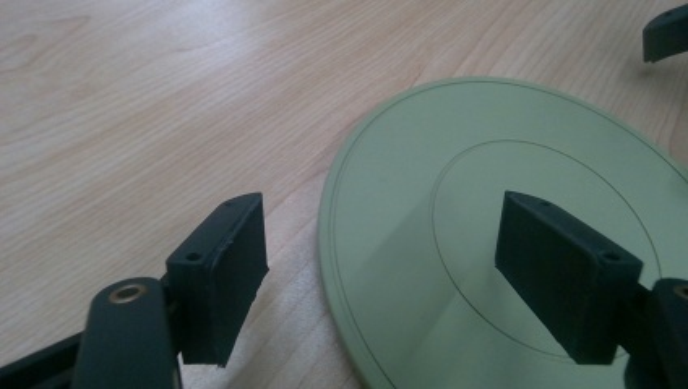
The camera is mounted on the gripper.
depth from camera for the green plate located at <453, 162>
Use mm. 133mm
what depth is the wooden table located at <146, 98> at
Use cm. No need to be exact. 16cm
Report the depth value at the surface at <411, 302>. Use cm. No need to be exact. 10cm
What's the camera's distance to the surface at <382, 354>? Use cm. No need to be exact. 9cm
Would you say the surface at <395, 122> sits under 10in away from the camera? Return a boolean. true
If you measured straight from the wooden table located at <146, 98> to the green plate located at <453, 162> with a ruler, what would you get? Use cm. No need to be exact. 14cm
